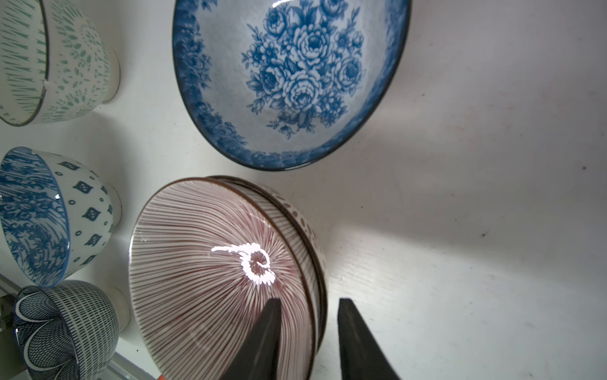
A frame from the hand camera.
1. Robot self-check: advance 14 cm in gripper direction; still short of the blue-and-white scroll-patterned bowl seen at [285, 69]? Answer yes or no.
No
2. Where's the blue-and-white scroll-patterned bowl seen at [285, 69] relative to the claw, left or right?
Left for the blue-and-white scroll-patterned bowl seen at [285, 69].
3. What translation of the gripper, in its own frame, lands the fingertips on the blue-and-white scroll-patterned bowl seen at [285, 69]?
The gripper should go 1.4 cm left, 9.1 cm up and 9.4 cm forward.
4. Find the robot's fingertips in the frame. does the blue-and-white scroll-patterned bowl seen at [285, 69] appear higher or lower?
The blue-and-white scroll-patterned bowl seen at [285, 69] is higher in the frame.
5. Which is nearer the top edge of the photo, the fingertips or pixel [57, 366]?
The fingertips are nearer the top of the photo than pixel [57, 366].
